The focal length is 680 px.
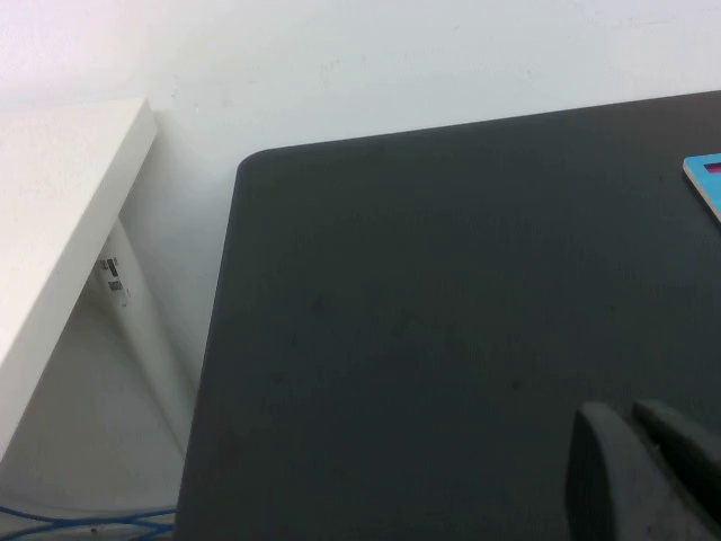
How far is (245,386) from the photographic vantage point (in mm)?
419

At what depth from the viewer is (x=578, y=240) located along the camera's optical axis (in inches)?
18.97

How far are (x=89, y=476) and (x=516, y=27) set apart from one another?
0.769 meters

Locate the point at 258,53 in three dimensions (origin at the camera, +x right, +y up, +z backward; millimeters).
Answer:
(-92, 198, -611)

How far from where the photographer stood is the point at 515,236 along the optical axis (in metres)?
0.496

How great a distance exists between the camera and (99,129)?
613mm

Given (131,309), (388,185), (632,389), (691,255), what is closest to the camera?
(632,389)

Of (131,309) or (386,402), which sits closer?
(386,402)

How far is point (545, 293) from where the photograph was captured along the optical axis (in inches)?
17.52

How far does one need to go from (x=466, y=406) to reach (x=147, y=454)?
0.640 meters

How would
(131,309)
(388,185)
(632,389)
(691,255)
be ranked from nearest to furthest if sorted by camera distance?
(632,389)
(691,255)
(388,185)
(131,309)

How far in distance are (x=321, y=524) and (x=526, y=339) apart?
0.165m

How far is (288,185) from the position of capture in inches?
23.26

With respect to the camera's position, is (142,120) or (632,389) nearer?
(632,389)

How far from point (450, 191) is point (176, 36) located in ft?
0.913

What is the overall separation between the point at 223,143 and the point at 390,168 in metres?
0.180

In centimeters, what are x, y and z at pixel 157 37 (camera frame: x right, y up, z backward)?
(-18.0, 21.0, -60.7)

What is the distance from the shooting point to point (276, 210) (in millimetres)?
564

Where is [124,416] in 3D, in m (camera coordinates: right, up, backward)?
(-0.295, -0.174, -0.855)

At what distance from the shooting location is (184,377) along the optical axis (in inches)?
33.31

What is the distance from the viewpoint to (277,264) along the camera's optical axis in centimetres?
50.9

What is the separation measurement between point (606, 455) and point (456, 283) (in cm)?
37.4

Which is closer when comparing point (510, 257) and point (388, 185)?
point (510, 257)
